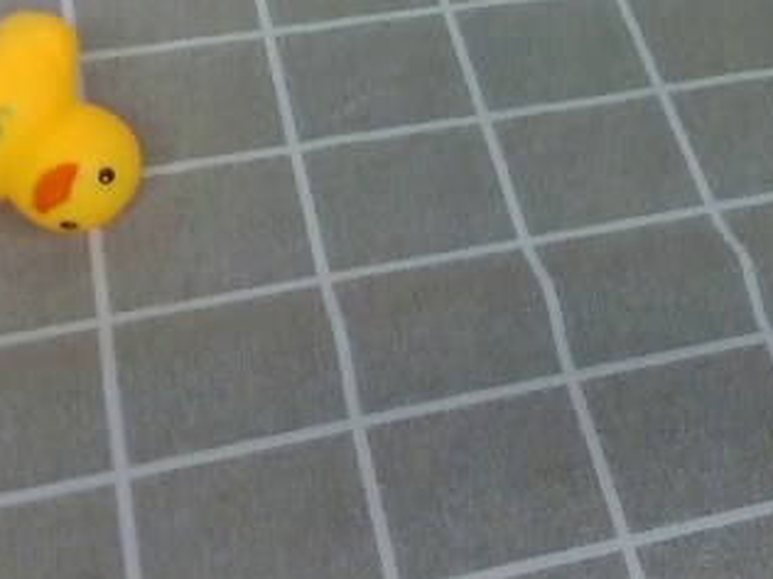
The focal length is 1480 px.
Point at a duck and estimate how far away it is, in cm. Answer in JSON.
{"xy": [8, 131], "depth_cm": 32.4}
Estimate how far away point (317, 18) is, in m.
0.404
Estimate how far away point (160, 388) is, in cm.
32.5
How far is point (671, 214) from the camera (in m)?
0.371
